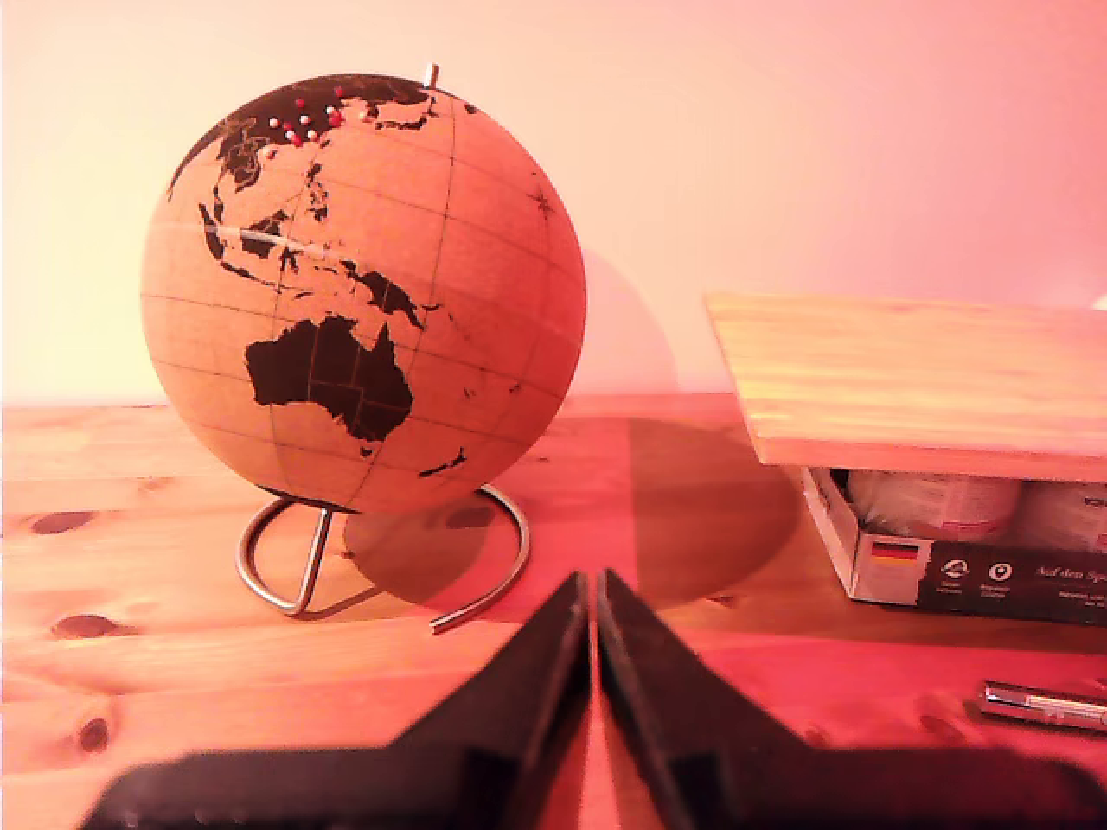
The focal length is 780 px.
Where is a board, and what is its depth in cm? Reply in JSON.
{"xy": [907, 379], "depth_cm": 48.5}
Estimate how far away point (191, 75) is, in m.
0.607
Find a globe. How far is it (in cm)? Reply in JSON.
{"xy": [364, 294], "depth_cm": 34.7}
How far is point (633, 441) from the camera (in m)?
0.700
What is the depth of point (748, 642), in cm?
47.2
